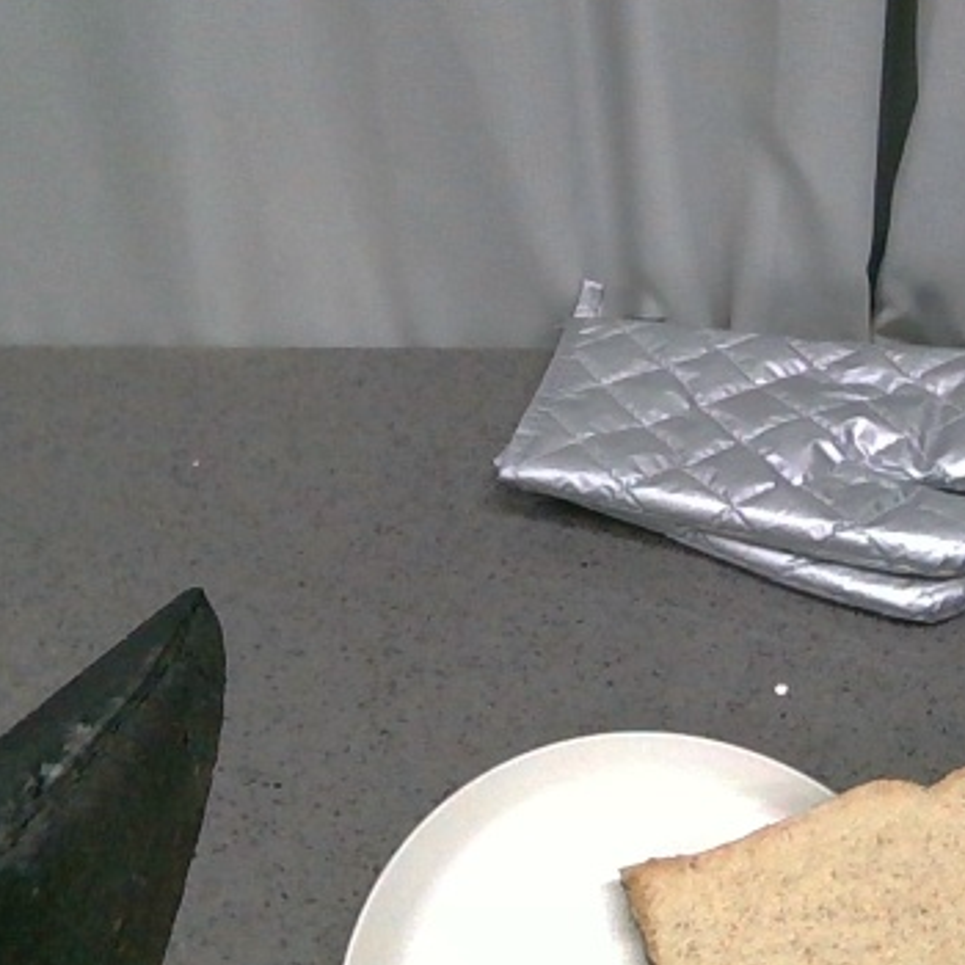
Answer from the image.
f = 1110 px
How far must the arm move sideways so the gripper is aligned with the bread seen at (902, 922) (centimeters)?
Right by 8.9 centimeters
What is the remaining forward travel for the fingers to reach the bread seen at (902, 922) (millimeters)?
125 millimeters
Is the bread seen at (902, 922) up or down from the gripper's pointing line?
Down
